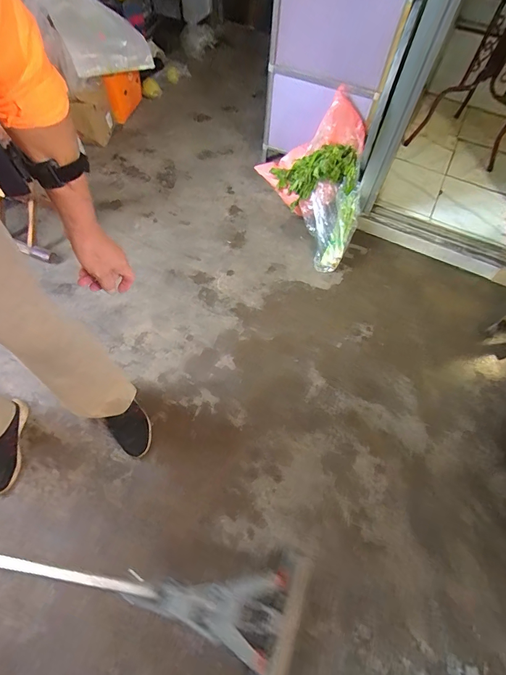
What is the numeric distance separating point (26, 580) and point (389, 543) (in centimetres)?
89.6

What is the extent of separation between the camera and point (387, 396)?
3.723ft

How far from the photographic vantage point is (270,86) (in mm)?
1356

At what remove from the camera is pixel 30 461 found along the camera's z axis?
38.47 inches

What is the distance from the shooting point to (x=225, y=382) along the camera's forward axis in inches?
43.73

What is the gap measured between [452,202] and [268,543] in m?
1.466

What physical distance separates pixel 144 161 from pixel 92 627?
160.5cm

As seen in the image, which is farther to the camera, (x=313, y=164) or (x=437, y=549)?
(x=313, y=164)

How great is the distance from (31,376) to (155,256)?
57.3 centimetres

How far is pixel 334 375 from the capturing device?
114.6cm

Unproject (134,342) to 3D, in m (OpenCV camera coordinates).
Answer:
(-0.380, 0.017, 1.152)

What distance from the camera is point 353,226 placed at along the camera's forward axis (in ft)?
4.415

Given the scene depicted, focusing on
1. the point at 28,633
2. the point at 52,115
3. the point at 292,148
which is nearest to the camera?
the point at 52,115

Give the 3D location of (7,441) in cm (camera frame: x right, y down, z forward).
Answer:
(-64.4, 27.2, 94.2)

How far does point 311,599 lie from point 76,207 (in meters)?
0.963

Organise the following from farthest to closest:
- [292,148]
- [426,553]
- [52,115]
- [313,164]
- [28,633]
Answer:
[292,148], [313,164], [426,553], [28,633], [52,115]

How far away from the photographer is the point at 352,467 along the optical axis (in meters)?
1.019

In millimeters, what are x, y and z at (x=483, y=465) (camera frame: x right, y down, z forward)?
(664, 369, 1037)

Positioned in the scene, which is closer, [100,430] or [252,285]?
[100,430]

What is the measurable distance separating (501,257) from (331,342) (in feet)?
2.516

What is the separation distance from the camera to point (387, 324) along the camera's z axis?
1260 mm

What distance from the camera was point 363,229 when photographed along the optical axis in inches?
56.86

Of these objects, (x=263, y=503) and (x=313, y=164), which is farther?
(x=313, y=164)
